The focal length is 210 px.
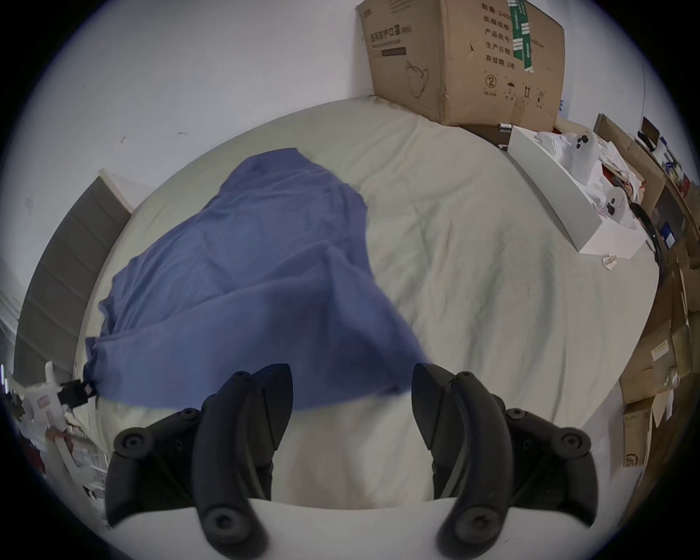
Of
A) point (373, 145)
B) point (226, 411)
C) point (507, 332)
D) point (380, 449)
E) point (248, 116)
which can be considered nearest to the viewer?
point (226, 411)

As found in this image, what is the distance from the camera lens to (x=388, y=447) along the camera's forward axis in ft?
0.384

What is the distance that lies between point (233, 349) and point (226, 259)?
0.133 meters

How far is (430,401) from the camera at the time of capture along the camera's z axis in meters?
0.087

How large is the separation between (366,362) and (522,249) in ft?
0.691

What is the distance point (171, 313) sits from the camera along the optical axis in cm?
22.0

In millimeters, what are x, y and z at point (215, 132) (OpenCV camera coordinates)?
(-641, -707, 681)

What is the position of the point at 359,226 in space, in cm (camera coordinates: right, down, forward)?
(1.1, -6.0, 22.7)

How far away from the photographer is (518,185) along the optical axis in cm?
23.9

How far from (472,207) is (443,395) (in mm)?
235

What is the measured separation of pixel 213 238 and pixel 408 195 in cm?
29.8

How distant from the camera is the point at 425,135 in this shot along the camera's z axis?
356mm

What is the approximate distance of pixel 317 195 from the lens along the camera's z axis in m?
0.274

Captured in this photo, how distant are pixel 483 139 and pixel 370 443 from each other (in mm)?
568

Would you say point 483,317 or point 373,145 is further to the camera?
point 373,145

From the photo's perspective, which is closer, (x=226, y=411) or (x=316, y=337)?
(x=226, y=411)

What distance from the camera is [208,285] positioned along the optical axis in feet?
0.756

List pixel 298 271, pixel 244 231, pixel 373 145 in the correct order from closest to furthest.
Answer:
pixel 298 271
pixel 244 231
pixel 373 145

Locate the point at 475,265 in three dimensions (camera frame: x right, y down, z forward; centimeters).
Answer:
(12.5, -1.5, 18.2)

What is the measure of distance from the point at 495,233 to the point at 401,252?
119 millimetres

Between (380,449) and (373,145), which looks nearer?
(380,449)

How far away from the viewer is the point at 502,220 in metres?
0.207

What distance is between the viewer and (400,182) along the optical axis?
0.877 feet
